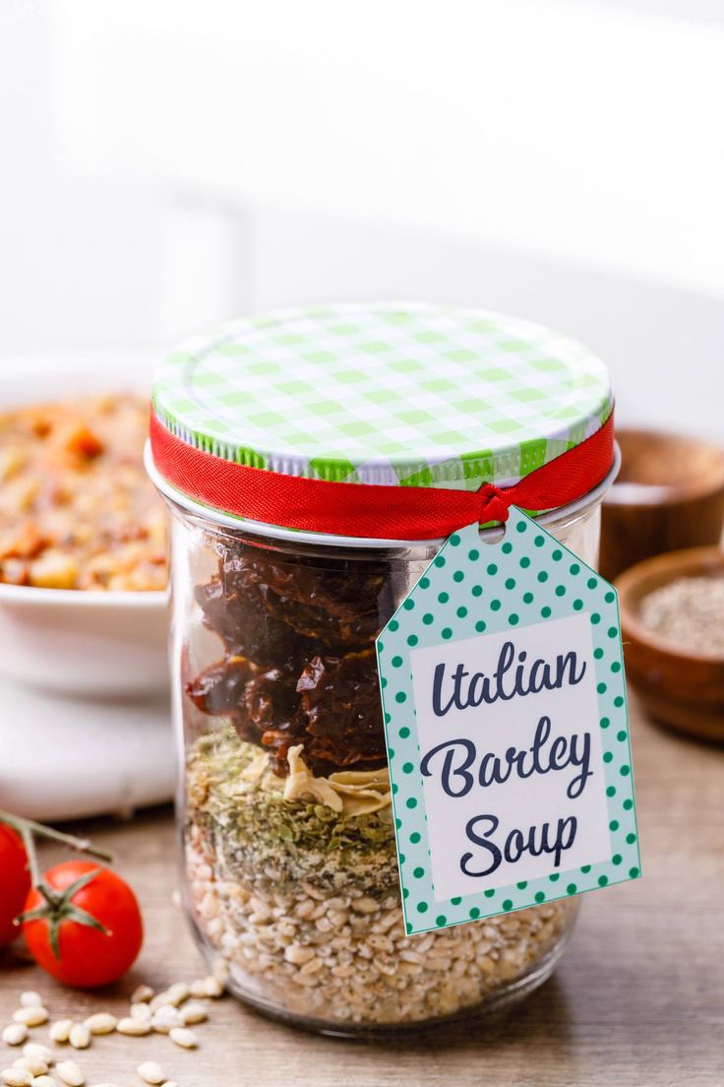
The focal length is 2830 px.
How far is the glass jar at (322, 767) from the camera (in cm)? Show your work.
Opposite edges: (372, 548), (372, 1029)
Physical span ≈ 9.1 cm
Span in the image = 1029 − 548 = 481 px
Distance from the camera = focal length × physical span ÷ span in the image = 2830 × 9.1 ÷ 481 = 53.5 cm
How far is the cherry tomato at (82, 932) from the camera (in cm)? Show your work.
Opposite edges: (82, 860), (82, 989)
Physical span ≈ 2.5 cm
Span in the image = 989 − 860 = 129 px
Distance from the camera = focal length × physical span ÷ span in the image = 2830 × 2.5 ÷ 129 = 54.8 cm
